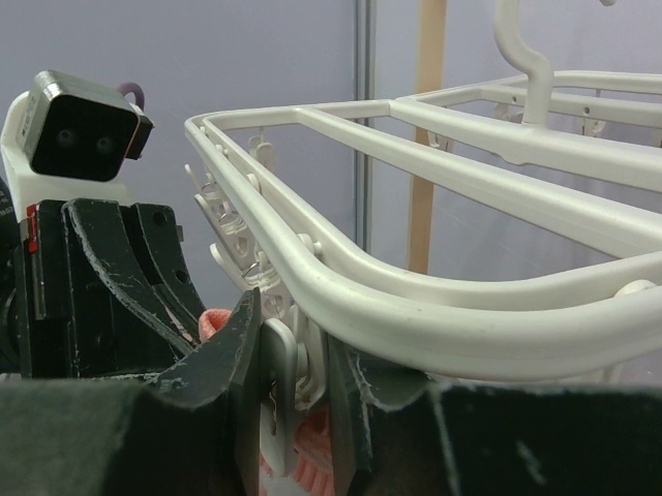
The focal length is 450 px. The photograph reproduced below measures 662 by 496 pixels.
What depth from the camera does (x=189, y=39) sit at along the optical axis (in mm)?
720

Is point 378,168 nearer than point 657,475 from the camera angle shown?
No

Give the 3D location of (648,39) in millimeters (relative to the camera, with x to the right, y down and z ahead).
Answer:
(289, -191, 425)

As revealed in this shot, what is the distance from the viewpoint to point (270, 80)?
798mm

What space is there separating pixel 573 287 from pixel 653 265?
0.024m

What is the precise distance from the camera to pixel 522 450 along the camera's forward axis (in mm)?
32

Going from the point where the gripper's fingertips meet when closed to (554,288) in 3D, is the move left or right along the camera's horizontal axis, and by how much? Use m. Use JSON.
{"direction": "right", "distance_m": 0.060}

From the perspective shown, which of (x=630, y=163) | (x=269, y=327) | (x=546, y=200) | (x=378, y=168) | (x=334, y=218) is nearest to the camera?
(x=269, y=327)

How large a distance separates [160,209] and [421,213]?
342 mm

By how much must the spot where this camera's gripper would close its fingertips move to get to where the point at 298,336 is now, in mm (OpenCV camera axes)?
(2, 6, -31)

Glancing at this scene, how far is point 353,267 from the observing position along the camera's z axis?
110mm

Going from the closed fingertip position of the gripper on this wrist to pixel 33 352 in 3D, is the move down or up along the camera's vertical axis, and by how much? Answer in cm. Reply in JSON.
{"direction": "down", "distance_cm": 2.5}

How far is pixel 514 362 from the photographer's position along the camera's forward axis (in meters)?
0.083

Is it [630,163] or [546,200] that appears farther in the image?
[630,163]

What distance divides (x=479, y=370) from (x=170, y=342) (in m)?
0.118

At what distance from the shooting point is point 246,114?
0.333 m

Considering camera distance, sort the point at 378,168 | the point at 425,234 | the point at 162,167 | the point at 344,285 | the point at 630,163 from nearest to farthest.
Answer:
the point at 344,285
the point at 630,163
the point at 425,234
the point at 162,167
the point at 378,168

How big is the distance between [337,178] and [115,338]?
78.3 centimetres

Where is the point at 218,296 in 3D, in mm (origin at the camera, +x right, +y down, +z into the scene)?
(-241, 103, 944)

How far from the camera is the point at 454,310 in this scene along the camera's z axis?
8.5 centimetres

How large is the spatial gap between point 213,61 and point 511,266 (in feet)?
1.883

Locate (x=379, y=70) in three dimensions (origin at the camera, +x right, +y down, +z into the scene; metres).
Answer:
(0.087, -0.326, 0.826)

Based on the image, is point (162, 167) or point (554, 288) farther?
point (162, 167)

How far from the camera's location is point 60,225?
17.9 cm

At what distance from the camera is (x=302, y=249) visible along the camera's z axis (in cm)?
11.3

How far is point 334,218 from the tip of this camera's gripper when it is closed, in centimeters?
83.4

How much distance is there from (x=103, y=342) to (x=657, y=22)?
51.1 cm
